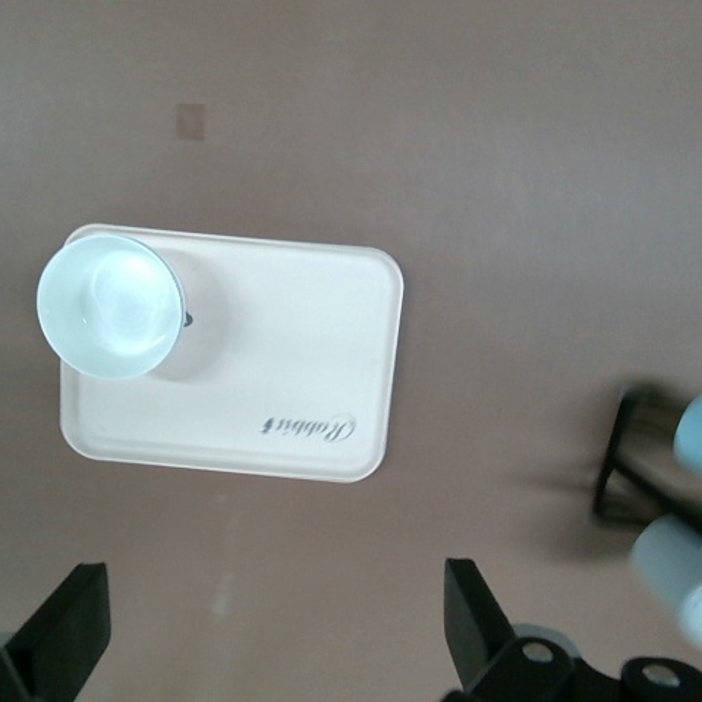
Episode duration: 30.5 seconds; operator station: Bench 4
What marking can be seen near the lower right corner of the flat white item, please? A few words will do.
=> Upside-down cursive word "Rabbit"
Quick one: lateral offset from the jaws to the bowl near 110,302 (millimetres)?
=> Left: 172 mm
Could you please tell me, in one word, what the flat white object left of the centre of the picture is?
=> Tray
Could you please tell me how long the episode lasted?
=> The episode lasted 30.5 seconds.
The tray near 283,367 is how far from the camera (millimetres)?
=> 533 mm
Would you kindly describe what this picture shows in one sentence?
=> A pale cup sits at the left end of a white tray on a brownish surface, with black gripper parts along the bottom edge and a blurry black frame with light blue objects at the right.
up or down, end-effector frame, gripper line to the tray near 283,367, how far
(Unit: millimetres)
=> Up: 20 mm
